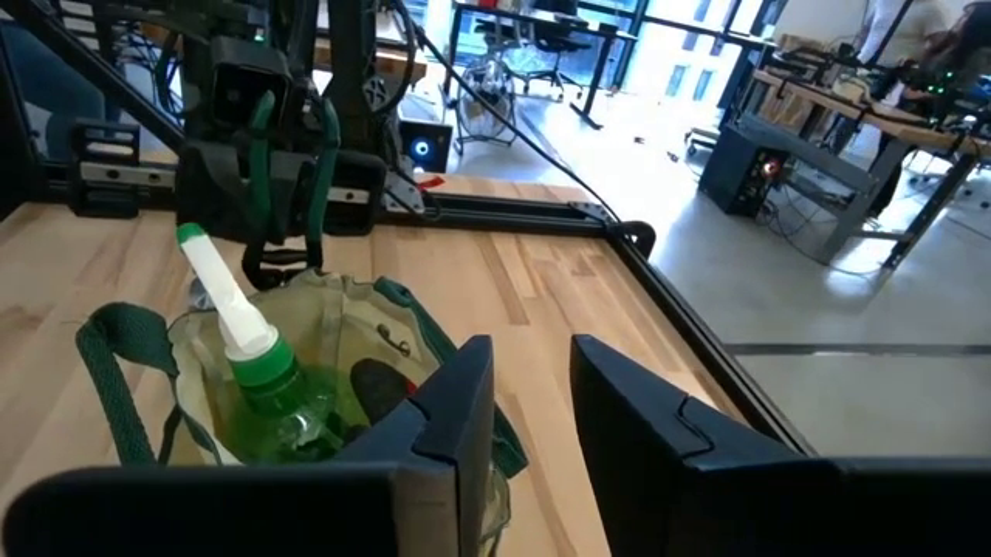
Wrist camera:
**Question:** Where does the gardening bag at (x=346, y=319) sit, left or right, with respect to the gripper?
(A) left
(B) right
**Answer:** (A)

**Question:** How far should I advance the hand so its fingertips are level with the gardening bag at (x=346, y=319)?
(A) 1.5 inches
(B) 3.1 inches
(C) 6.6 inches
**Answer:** (C)

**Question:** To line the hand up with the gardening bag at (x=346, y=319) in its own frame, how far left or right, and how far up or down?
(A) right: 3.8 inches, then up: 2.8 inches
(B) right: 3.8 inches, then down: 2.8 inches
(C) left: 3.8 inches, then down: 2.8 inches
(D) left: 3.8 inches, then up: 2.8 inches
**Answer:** (C)

